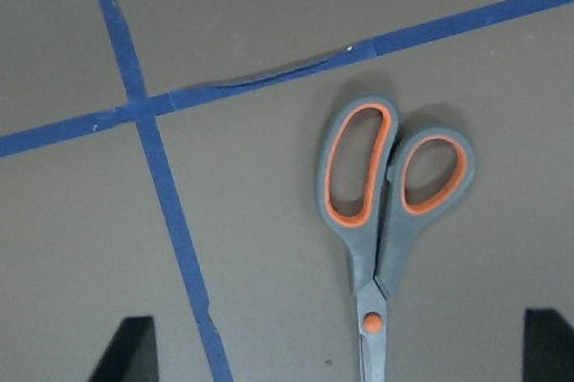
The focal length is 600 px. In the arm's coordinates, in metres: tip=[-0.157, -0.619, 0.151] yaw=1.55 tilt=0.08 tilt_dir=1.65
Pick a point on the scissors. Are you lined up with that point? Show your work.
Scissors: pixel (379, 235)
Spot straight below the gripper: (293, 193)
Gap right in the image: about 0.043 m
Gap up in the image: about -0.023 m
Image right, in the arm's axes = (cos(yaw), sin(yaw)) = (cos(1.55), sin(1.55)) = (0.021, 1.000)
Image up, in the arm's axes = (-sin(yaw), cos(yaw)) = (-1.000, 0.021)
Move = gap right * image right + gap up * image up = 0.043 * (0.021, 1.000) + (-0.023) * (-1.000, 0.021) = (0.024, 0.043) m
Goal = tip + move = (-0.157, -0.619) + (0.024, 0.043) = (-0.133, -0.576) m
Distance to move = sqrt(0.024^2 + 0.043^2) = 0.049 m
Lined up (within 0.02 m)? 0.049 >= 0.02, so no
